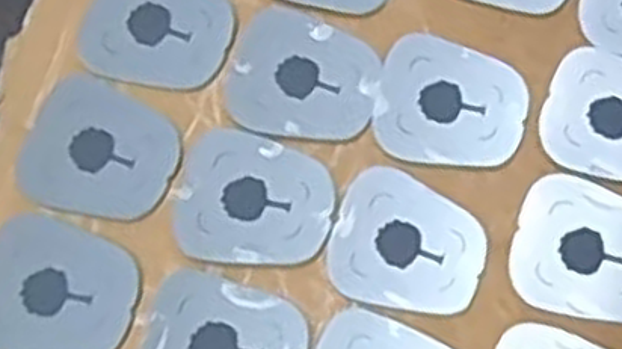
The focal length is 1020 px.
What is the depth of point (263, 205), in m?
0.26
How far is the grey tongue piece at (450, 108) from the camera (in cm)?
26.6
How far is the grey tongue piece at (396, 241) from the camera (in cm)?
25.3
